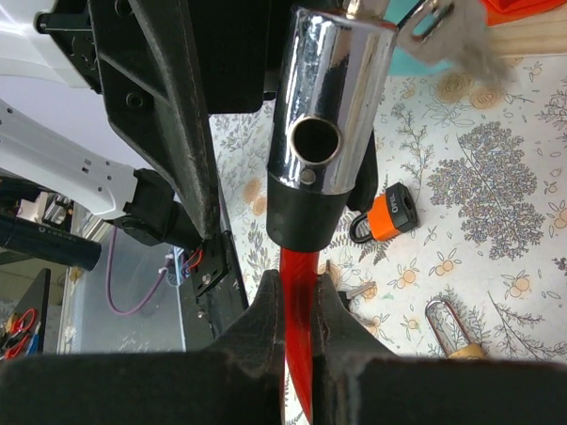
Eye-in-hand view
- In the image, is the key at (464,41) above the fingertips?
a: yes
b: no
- a
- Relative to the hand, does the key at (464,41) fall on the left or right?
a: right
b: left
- a
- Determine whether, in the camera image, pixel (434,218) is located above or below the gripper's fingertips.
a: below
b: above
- b
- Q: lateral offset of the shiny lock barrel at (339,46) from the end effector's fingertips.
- Right 0.9 cm
